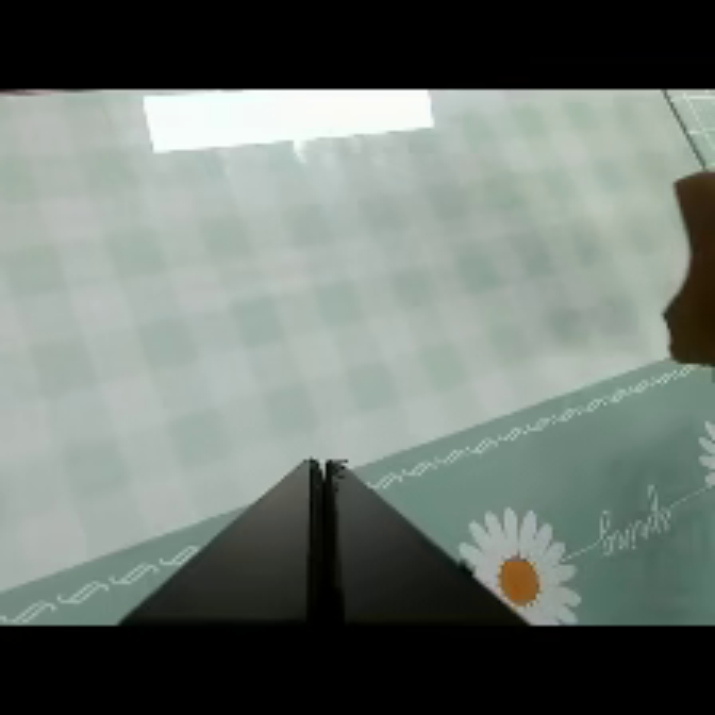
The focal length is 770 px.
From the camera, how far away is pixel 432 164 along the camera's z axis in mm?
752

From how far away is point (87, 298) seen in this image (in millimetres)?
569

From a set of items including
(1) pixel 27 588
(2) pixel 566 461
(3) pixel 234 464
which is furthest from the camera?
(2) pixel 566 461

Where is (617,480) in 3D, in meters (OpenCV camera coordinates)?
(0.262, 0.102, 0.707)

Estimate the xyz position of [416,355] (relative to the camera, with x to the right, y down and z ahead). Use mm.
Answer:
(72, -12, 666)

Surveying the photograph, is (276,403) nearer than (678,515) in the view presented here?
Yes

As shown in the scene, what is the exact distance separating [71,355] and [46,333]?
0.078 feet

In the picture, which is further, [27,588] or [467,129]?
[467,129]

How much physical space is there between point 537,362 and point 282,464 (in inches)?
10.94

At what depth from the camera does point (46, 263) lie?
0.56 metres

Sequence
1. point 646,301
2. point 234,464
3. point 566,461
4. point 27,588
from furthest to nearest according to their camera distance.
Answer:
point 646,301 > point 566,461 > point 234,464 > point 27,588

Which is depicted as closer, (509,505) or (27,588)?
(27,588)

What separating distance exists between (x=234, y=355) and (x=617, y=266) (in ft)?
1.44

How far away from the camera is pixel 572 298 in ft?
2.51

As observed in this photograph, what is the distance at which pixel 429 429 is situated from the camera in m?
0.65

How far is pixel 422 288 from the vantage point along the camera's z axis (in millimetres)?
694

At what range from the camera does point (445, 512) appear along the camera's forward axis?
0.62 meters

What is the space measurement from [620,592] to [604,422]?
0.509 feet

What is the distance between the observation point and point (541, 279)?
756 mm

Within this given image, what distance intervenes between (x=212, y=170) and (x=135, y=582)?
0.34 meters

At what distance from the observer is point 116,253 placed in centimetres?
59.0

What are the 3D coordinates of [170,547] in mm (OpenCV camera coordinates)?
(-112, 123, 530)

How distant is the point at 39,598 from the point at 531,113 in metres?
0.68
